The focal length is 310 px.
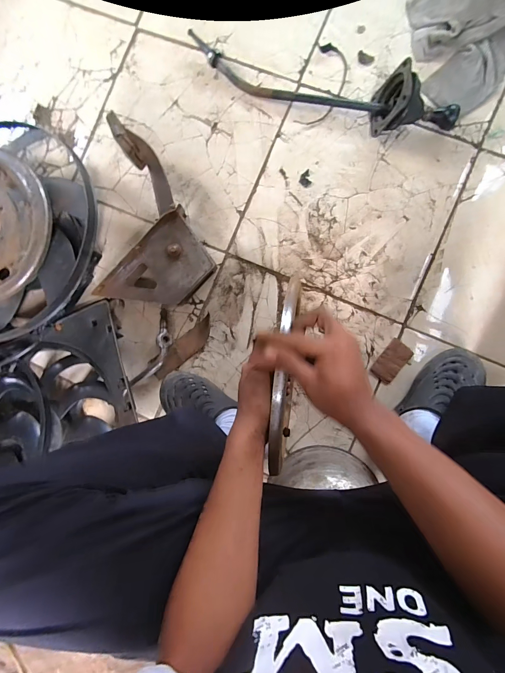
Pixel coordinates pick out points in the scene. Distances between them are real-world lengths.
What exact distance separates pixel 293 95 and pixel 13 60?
24.40 inches

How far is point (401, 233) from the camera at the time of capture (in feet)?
2.118

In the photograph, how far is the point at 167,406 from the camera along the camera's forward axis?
64.1 cm

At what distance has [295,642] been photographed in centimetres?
24.9

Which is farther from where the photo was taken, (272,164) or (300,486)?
(272,164)

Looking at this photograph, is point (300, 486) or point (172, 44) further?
point (172, 44)

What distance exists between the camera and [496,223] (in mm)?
628

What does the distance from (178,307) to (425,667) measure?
618 millimetres

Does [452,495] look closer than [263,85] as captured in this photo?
Yes

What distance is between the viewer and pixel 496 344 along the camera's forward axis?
24.58 inches

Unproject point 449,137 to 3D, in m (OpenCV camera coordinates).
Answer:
(0.397, -0.403, 0.635)

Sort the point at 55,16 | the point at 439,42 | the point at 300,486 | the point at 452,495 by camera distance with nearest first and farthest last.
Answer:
the point at 452,495
the point at 300,486
the point at 439,42
the point at 55,16

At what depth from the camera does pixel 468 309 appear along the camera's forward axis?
2.061 feet

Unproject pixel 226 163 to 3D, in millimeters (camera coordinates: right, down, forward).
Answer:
(-56, -373, 676)

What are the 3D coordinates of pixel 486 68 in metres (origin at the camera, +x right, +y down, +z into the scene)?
(0.456, -0.522, 0.612)

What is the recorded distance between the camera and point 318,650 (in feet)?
0.794

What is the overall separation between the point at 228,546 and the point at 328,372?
0.211 m

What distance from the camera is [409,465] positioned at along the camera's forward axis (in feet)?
1.018

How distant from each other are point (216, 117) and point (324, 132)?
23.1 centimetres

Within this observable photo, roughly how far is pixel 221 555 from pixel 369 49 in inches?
36.13

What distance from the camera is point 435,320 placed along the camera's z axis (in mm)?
639

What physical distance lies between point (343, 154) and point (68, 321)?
0.679 metres

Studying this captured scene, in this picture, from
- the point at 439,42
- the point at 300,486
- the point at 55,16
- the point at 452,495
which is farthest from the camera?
the point at 55,16
